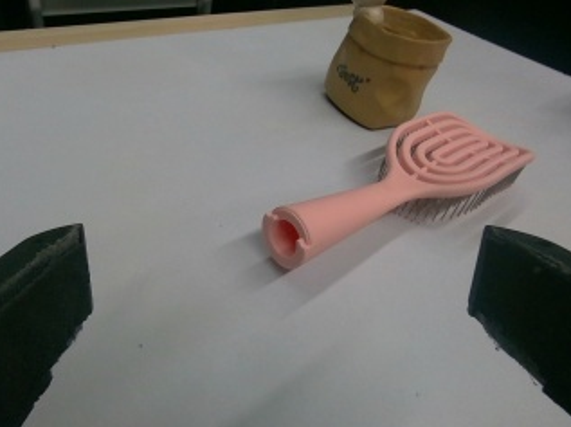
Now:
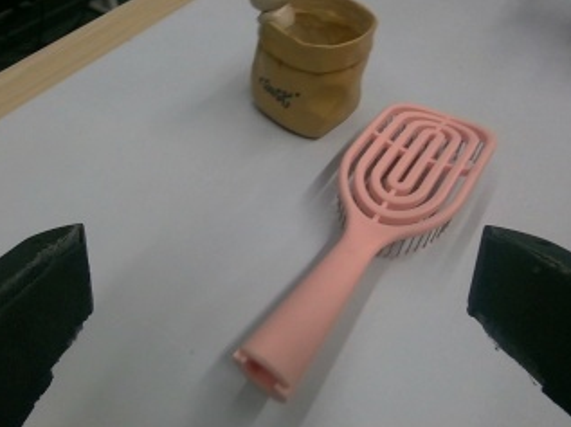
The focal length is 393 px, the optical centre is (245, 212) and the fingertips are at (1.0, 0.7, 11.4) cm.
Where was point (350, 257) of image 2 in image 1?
[385, 192]
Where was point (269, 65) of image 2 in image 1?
[350, 53]
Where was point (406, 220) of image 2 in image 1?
[441, 182]
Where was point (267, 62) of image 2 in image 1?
[349, 49]
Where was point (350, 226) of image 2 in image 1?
[389, 174]
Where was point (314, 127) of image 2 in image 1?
[373, 116]
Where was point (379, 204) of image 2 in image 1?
[419, 167]
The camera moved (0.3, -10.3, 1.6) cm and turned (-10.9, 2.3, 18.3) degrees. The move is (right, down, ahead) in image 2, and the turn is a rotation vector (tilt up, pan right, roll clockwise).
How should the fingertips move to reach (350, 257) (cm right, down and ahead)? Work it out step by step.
In image 1: (385, 192)
Lens distortion: small
With the camera's turn undone = (385, 192) rotated by (10.9, -2.3, -18.3) degrees = (347, 75)
Parallax in y = 75 − 257 = -182 px
Pixels from centre = 75 − 212 = -137 px
Depth = (focal length × move down − pixels from centre × move ahead) ÷ parallax = (393 × (-10.3) − (-137) × 1.6) ÷ (-182) = (-4047.9 − (-219.2)) ÷ (-182) = -3828.7 ÷ (-182) = 21.0 cm
Right of the camera = (x − centre x) × depth ÷ focal length = (350 − 245) × 21.0 ÷ 393 = 5.6 cm
Down from the camera = (y − centre y) × depth ÷ focal length = (257 − 212) × 21.0 ÷ 393 = 2.4 cm
From the fingertips = (right, down, depth) − fingertips = (5.6, 2.4, 21.0) − (1.0, 0.7, 11.4) = (4.6, 1.7, 9.6) cm
If I closed now, would that point be between the fingertips? no
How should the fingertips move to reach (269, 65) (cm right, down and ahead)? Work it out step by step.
In image 1: (350, 53)
Lens distortion: small
With the camera's turn undone = (350, 53) rotated by (10.9, -2.3, -18.3) degrees = (271, -66)
Parallax in y = -66 − 65 = -131 px
Pixels from centre = -66 − 212 = -278 px
Depth = (focal length × move down − pixels from centre × move ahead) ÷ parallax = (393 × (-10.3) − (-278) × 1.6) ÷ (-131) = (-4047.9 − (-444.8)) ÷ (-131) = -3603.1 ÷ (-131) = 27.5 cm
Right of the camera = (x − centre x) × depth ÷ focal length = (269 − 245) × 27.5 ÷ 393 = 1.7 cm
Down from the camera = (y − centre y) × depth ÷ focal length = (65 − 212) × 27.5 ÷ 393 = -10.3 cm
From the fingertips = (right, down, depth) − fingertips = (1.7, -10.3, 27.5) − (1.0, 0.7, 11.4) = (0.7, -11.0, 16.1) cm
If I closed now, would that point be between the fingertips? no
